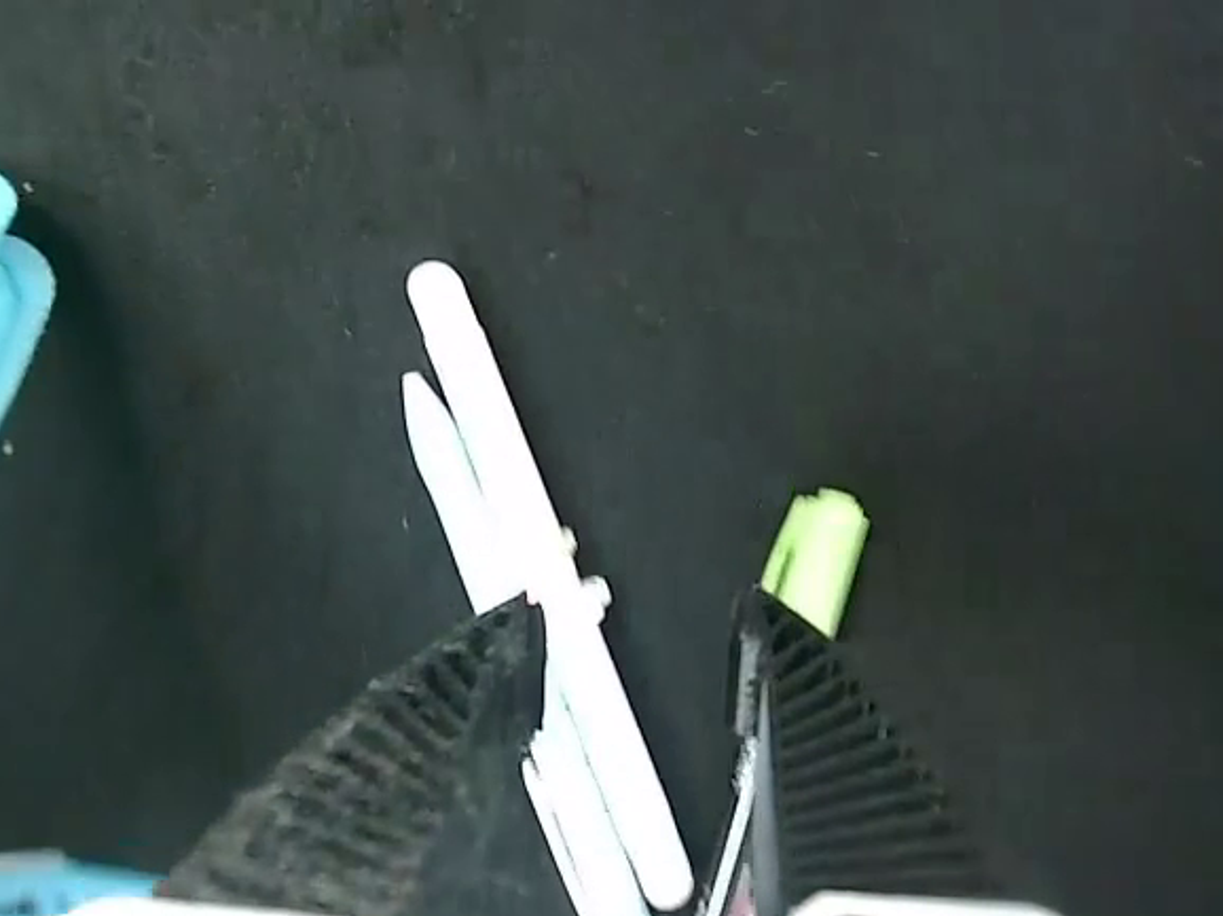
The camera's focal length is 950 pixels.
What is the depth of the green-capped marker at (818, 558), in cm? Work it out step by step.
True size ≈ 1.8 cm
Edges: (772, 545), (855, 569)
Size in pixels = √((855 - 772)² + (569 - 545)²) = 86 px
Depth = focal length × true size / size in pixels = 950 × 1.8 / 86 = 19.9 cm
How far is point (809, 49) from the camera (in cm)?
20.3
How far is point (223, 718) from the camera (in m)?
0.210
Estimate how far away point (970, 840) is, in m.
0.089
